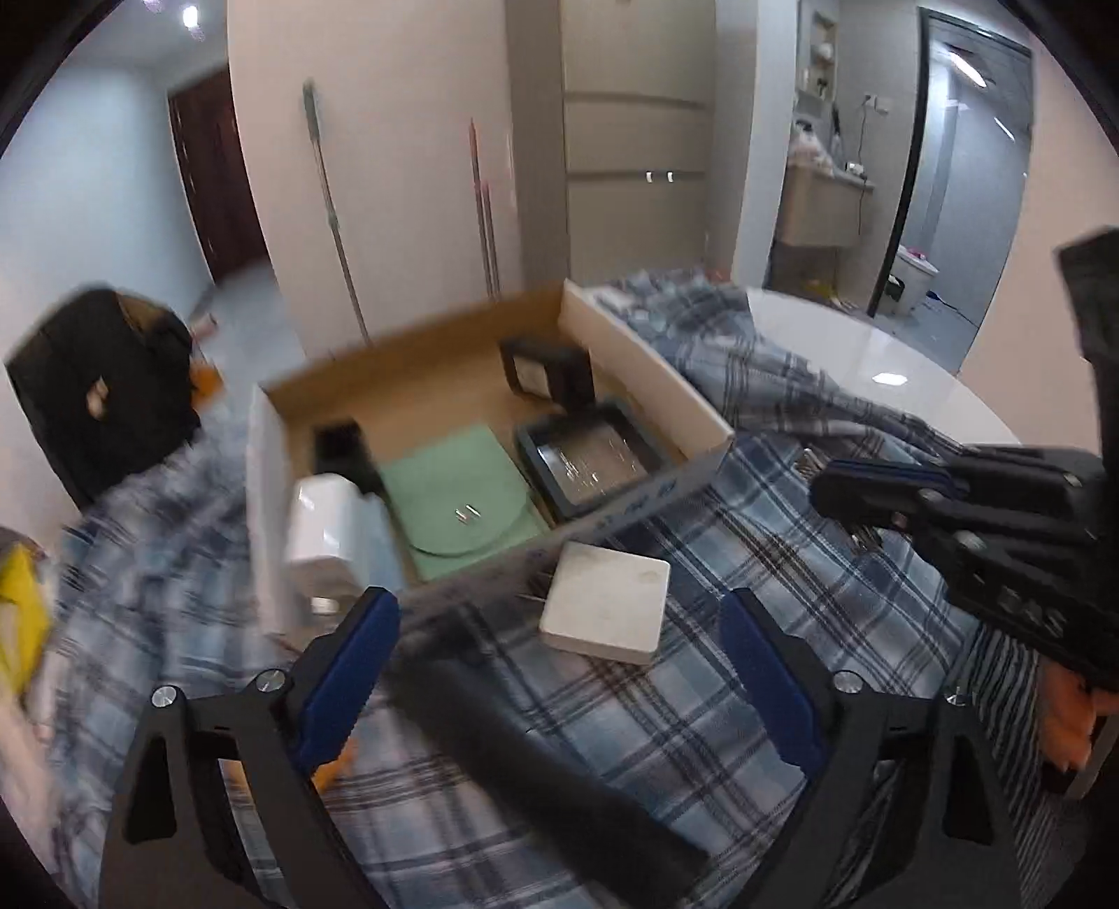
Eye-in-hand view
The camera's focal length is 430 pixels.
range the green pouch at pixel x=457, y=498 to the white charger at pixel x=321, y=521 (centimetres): 8.7
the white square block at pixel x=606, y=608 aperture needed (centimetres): 5.0
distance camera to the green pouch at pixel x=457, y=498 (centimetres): 22.6
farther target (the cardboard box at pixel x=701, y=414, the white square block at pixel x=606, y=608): cardboard box
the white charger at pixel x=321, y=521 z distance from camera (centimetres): 14.8
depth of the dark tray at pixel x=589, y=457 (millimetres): 245
